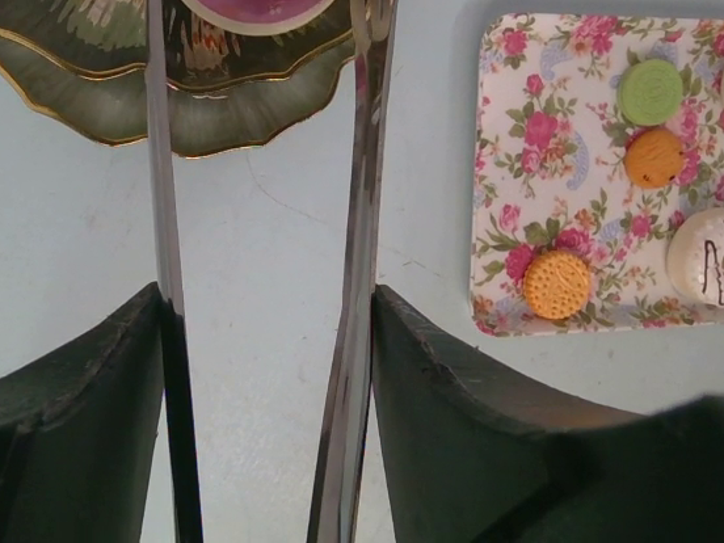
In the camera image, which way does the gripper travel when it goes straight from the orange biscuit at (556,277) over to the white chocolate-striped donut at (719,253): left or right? right
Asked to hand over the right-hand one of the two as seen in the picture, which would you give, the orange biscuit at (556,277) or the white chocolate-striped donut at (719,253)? the white chocolate-striped donut
